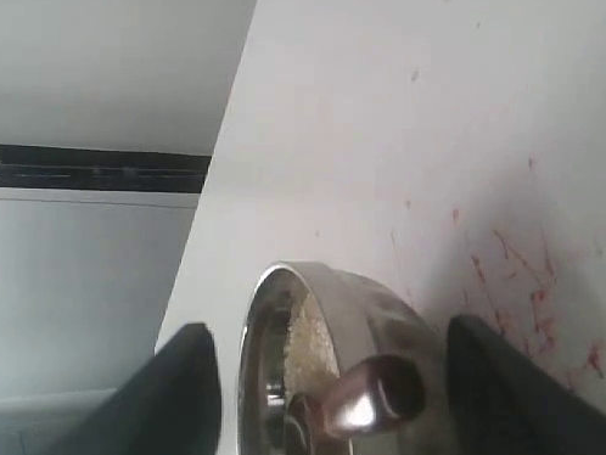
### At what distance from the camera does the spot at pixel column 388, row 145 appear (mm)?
289

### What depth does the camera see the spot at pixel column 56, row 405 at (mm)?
2502

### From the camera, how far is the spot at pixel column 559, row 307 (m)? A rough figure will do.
0.18

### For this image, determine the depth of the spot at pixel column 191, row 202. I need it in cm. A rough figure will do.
136

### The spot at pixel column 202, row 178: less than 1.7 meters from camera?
yes

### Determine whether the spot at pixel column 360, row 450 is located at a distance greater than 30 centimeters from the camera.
no

